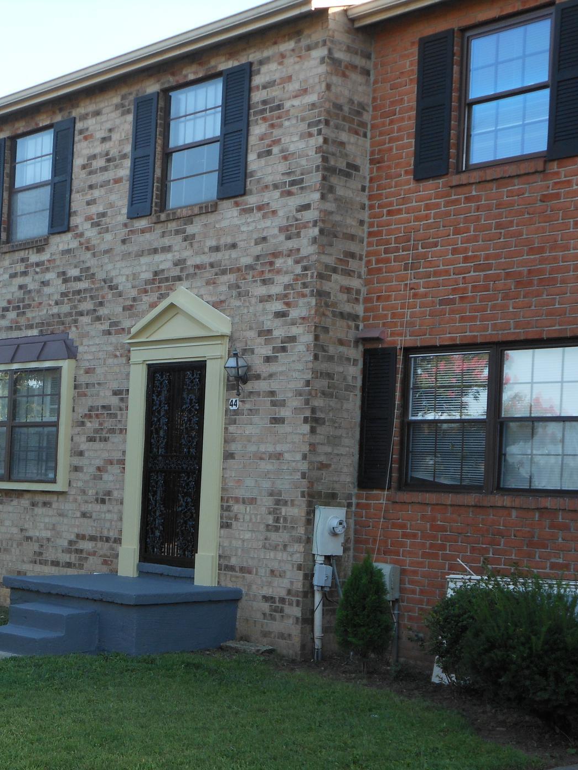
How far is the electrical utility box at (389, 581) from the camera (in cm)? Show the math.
Endpoints: (382, 562), (397, 600)
Physical size ~ 35.4 cm
Size in pixels = sqrt((397 - 382)**2 + (600 - 562)**2) = 41 px
Focal length ~ 1410 px
Depth = focal length * physical size / size in pixels = 1410 * 35.4 / 41 = 1217.4 cm
